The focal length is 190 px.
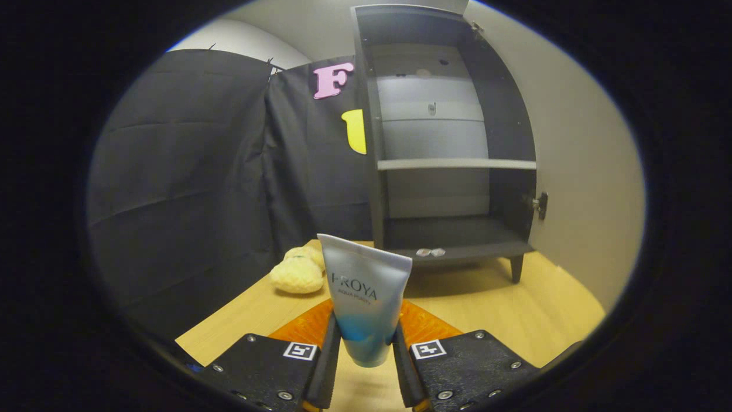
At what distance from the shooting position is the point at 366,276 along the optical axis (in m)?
0.087

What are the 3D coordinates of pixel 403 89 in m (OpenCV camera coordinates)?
(0.130, -0.469, 0.528)

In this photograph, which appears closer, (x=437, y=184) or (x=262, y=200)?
(x=437, y=184)

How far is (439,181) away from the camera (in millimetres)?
543

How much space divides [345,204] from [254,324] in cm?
80.1

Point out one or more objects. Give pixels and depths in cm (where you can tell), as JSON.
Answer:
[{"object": "light shelf", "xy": [457, 164], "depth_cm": 28.3}, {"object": "pale blue-and-white squeeze tube", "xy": [365, 294], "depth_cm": 8.7}, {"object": "hinge", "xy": [539, 205]}, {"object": "dark cabinet", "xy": [451, 142], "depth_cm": 54.8}, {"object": "wooden table", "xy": [515, 312]}, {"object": "bottom compartment floor", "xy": [451, 235], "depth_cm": 41.3}]

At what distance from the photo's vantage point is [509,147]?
37.4 cm

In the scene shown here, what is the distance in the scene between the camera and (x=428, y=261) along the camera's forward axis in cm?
32.1

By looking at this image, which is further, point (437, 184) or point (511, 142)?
point (437, 184)

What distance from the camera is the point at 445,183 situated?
540mm

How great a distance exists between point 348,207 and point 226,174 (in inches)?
26.48

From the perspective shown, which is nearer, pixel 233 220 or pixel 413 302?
pixel 413 302

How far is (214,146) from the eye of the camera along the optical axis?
61.8 centimetres

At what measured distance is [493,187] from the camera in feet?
1.559

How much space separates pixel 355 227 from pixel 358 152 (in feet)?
1.541

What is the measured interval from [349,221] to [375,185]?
2.284ft

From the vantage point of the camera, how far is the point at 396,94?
538 millimetres

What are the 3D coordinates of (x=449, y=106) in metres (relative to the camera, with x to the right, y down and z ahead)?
(0.286, -0.394, 0.518)
